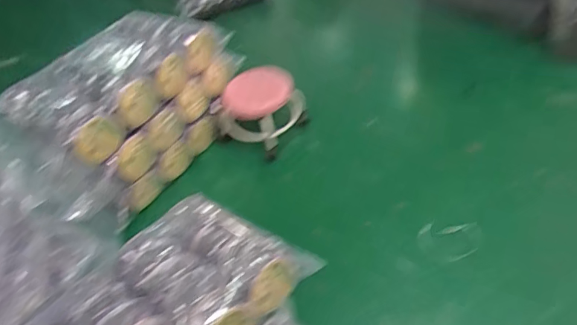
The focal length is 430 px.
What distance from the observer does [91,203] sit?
1.37 meters

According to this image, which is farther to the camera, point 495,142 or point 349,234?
point 495,142

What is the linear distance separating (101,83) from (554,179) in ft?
5.03

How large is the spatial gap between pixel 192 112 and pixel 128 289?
2.517ft

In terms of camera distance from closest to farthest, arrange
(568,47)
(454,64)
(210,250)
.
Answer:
(210,250), (568,47), (454,64)

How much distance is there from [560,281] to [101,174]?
1.45 metres

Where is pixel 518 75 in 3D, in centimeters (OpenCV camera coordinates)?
(105.9, -39.9, 199.5)

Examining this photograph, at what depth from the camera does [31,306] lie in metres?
1.19

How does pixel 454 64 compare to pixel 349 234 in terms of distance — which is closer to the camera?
pixel 349 234

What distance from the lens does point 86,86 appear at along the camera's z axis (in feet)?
4.56

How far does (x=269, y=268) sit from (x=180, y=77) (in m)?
0.80

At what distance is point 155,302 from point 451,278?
0.90 meters

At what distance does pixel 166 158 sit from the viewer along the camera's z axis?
1.61 metres

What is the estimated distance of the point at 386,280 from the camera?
129.6cm

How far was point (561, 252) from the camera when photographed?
1340 mm

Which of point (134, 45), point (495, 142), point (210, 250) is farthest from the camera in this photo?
point (495, 142)

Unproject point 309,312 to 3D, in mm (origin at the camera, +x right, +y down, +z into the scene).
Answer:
(58, 416, 1206)

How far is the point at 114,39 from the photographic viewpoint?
151.4cm

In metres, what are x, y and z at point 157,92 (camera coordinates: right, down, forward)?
(-0.436, -0.231, 1.436)

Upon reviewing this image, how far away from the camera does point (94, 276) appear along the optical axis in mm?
1090

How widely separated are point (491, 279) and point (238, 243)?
82.1 cm

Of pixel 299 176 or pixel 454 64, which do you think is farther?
pixel 454 64

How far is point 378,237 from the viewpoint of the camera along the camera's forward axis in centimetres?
139.0
